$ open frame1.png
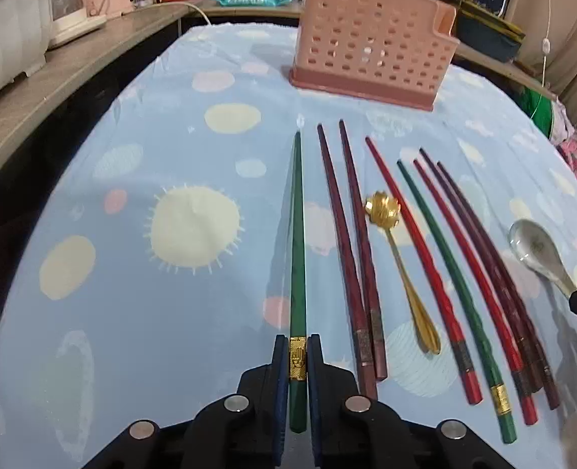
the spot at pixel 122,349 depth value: 0.140m
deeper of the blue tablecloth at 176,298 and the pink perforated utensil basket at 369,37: the pink perforated utensil basket
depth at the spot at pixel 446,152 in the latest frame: 0.287m
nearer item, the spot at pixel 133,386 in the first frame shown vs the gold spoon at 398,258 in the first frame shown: the spot at pixel 133,386 in the first frame shown
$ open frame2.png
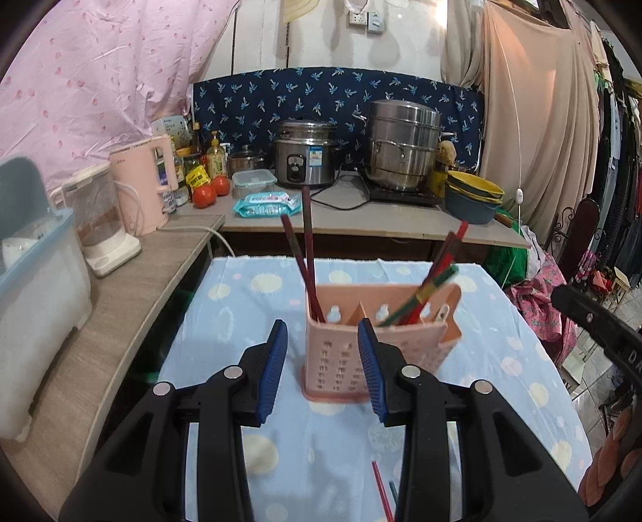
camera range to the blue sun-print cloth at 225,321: 0.376m
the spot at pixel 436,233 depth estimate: 0.673m
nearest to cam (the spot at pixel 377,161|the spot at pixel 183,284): the spot at pixel 183,284
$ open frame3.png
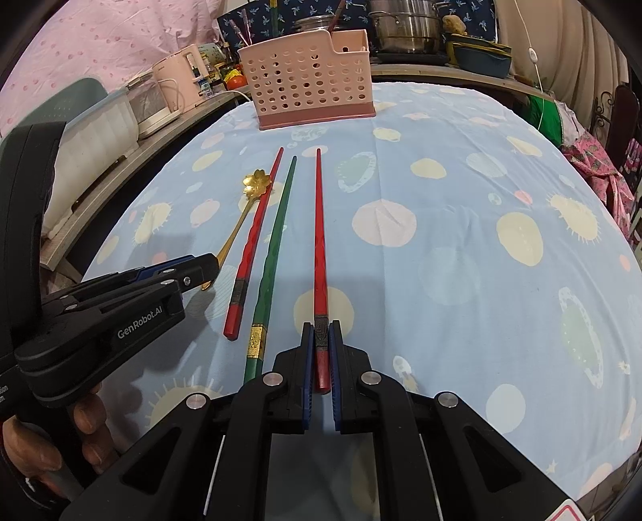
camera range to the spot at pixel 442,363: 0.104m
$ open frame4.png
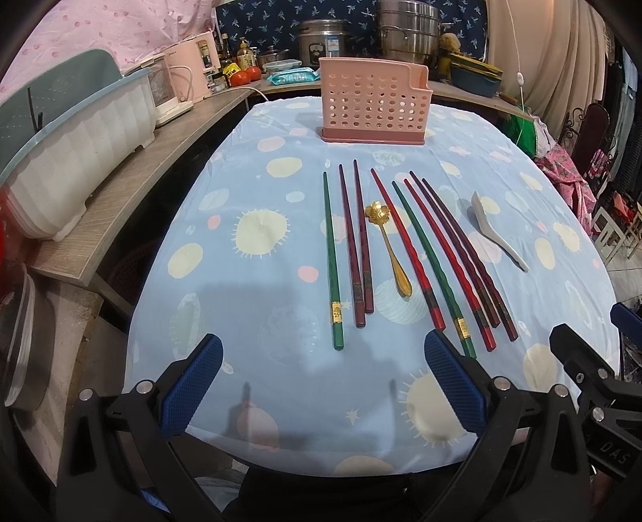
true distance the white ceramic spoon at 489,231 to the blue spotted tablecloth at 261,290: 0.262m
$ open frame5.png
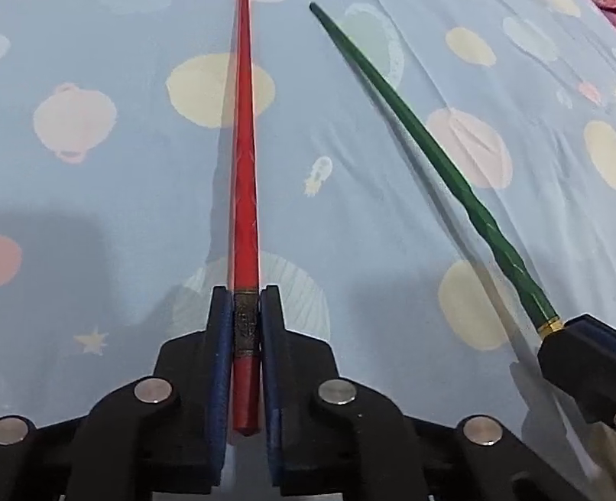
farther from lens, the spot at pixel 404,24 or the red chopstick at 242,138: the spot at pixel 404,24
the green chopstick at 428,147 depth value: 0.193m
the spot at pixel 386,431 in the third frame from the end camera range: 0.051m
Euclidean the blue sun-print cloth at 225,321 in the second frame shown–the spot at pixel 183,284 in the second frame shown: 0.178m
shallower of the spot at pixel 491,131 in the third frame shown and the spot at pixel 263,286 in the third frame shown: the spot at pixel 263,286 in the third frame shown
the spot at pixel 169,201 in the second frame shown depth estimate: 0.675m
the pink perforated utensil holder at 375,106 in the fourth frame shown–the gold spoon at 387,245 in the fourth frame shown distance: 0.247m
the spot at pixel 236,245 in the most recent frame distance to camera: 0.146m
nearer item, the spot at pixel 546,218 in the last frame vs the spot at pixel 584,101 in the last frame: the spot at pixel 546,218 in the last frame
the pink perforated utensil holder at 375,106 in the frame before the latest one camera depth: 0.331m
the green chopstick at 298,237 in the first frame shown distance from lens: 0.191m
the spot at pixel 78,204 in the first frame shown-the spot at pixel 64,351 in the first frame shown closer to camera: the spot at pixel 64,351 in the first frame shown
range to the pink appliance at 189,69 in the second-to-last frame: 0.512m
